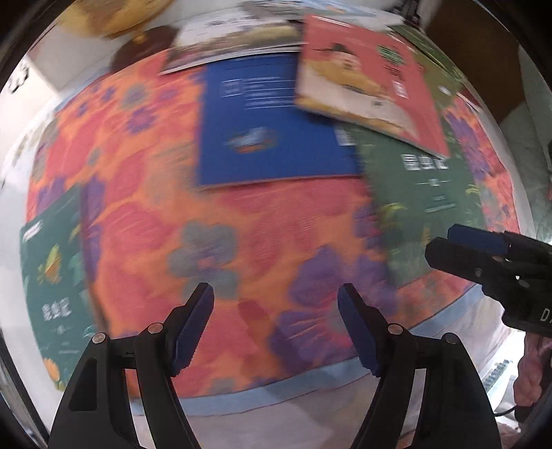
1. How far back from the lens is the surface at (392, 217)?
The depth is 16.7 cm.
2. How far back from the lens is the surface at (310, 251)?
The depth is 16.1 cm.
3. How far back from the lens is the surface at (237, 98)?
The depth is 18.1 cm.
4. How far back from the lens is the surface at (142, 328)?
The depth is 14.3 cm.
